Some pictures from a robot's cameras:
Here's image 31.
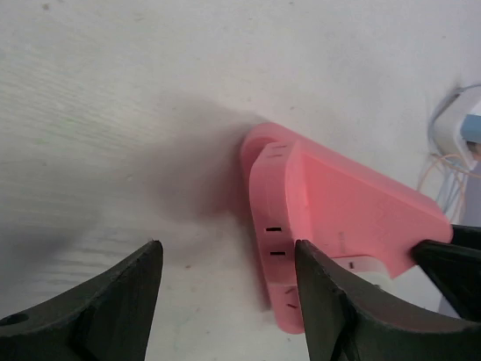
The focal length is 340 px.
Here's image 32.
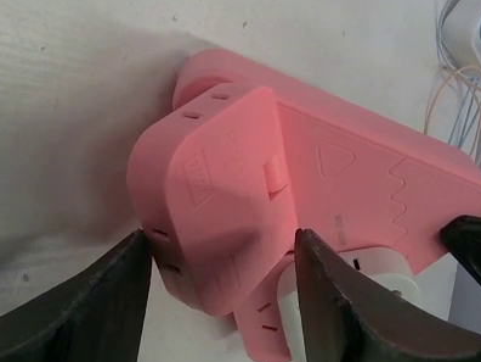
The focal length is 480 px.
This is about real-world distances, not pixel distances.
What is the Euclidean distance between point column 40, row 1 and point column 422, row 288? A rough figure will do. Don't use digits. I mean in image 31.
five hundred ninety millimetres
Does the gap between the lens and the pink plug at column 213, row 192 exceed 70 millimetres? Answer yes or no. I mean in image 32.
yes
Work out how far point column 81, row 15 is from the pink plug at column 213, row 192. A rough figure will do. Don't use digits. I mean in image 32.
seventy-two millimetres
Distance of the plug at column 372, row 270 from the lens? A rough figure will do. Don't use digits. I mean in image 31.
one hundred ninety-eight millimetres
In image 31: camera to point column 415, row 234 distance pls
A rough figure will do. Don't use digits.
one hundred ninety-six millimetres
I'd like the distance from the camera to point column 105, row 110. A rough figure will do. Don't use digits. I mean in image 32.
one hundred sixty-three millimetres
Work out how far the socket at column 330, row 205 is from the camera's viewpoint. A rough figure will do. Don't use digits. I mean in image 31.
one hundred ninety-three millimetres
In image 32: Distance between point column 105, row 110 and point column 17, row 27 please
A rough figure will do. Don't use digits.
thirty-nine millimetres
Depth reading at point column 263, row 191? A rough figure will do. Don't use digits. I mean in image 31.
one hundred sixty-six millimetres
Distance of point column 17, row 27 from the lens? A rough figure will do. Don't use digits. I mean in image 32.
one hundred thirty-five millimetres
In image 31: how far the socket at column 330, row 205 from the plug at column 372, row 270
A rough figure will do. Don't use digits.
forty-eight millimetres
